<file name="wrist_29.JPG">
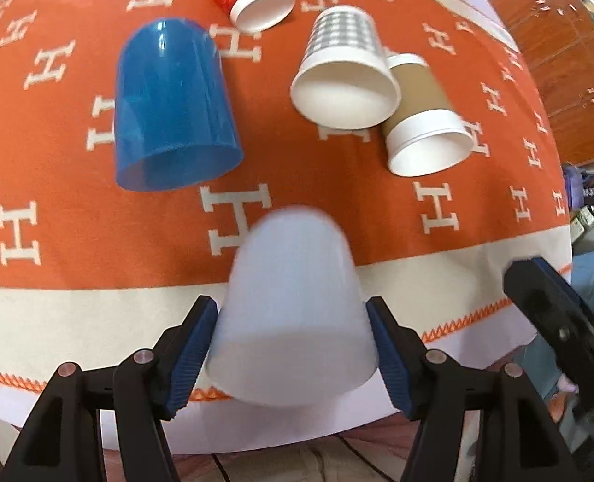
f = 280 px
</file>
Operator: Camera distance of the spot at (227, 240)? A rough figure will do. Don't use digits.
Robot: Nineteen centimetres.
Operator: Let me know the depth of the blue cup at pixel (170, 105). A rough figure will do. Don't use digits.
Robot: Thirteen centimetres.
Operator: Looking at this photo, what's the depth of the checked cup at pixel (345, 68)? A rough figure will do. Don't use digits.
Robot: Seventeen centimetres.
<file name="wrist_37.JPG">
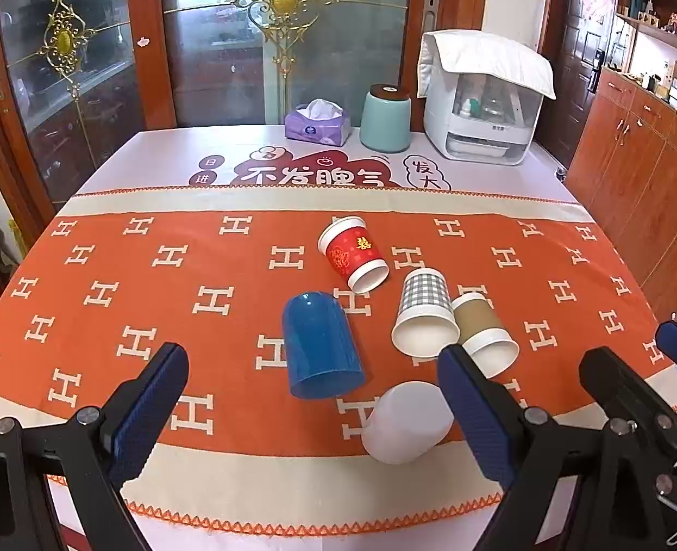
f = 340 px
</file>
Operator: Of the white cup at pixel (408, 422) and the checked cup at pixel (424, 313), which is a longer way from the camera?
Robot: The checked cup.
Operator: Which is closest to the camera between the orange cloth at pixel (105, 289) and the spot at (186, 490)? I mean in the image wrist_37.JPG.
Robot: The spot at (186, 490).
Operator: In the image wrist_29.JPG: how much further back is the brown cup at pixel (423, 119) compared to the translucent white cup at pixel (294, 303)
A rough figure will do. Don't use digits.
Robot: Eight centimetres.
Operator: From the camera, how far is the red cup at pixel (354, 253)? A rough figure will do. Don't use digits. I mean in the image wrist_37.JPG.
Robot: Forty-one centimetres.
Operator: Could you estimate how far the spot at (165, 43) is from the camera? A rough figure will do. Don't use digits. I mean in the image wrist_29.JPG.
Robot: Thirteen centimetres.
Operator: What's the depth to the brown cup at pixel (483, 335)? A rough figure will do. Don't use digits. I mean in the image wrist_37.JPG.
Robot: Thirty-three centimetres.
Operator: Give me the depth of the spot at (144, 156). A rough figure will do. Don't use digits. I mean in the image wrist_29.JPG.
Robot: Thirteen centimetres.
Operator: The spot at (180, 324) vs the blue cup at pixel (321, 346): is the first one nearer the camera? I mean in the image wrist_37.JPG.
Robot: No.
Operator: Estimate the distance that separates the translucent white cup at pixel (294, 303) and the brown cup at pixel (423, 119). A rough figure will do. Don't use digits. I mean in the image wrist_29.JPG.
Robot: Sixteen centimetres.
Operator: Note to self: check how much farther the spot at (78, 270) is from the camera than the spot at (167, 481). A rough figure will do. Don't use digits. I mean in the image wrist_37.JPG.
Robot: Sixteen centimetres.
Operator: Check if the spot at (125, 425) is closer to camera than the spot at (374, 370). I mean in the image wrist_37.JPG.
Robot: Yes.
